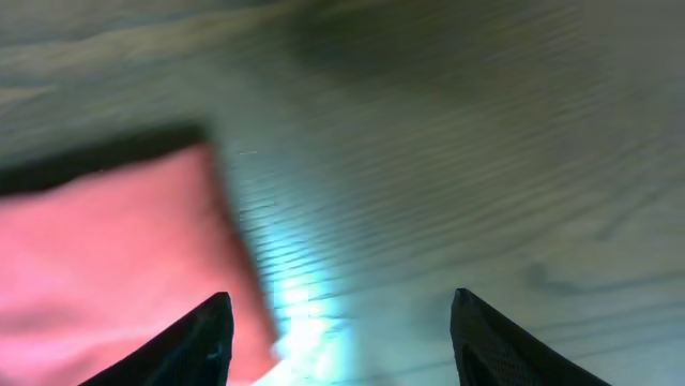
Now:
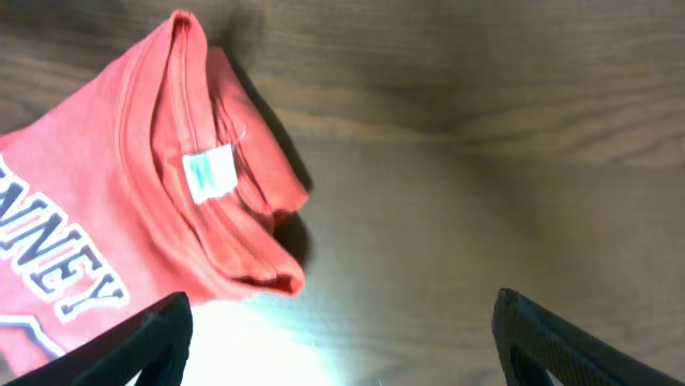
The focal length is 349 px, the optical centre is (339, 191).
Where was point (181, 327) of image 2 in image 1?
on the gripper
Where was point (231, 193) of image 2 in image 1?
out of view
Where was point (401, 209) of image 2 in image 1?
[269, 134]
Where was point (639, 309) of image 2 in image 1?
[627, 154]
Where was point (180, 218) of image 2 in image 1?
out of view
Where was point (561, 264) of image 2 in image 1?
[514, 131]
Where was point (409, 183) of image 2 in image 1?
[266, 93]
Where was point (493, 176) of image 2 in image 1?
[387, 37]
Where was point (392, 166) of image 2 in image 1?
[231, 76]
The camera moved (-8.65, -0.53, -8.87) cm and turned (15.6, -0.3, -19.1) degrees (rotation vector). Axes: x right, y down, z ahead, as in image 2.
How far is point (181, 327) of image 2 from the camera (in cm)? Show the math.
Match in image 1: it moves with the camera, so can't triangulate
Depth ≈ 9.0 cm
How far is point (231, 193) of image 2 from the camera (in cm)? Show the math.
Match in image 1: out of view, so can't triangulate
Depth ≈ 23.7 cm
